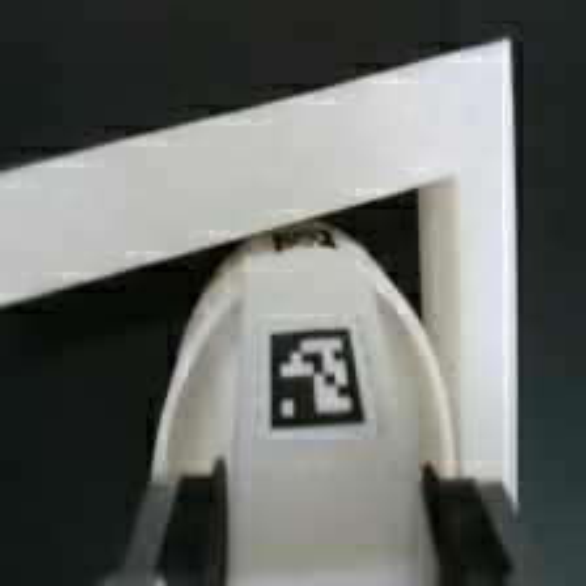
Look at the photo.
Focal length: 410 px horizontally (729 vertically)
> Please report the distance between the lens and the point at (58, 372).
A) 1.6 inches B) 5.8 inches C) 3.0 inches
B) 5.8 inches
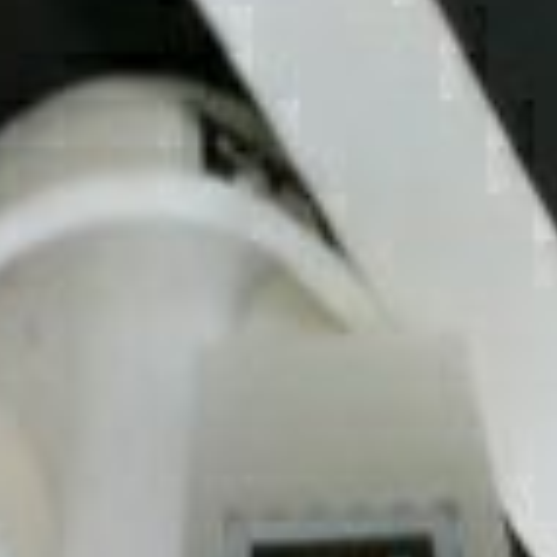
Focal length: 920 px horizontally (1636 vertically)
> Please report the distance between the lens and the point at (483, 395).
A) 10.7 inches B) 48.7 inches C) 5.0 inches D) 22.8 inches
C) 5.0 inches
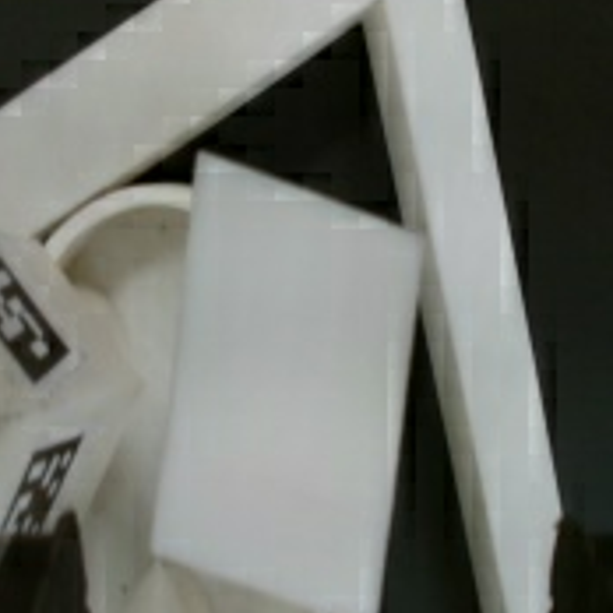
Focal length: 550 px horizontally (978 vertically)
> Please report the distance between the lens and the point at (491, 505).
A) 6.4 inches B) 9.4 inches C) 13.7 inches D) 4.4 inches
A) 6.4 inches
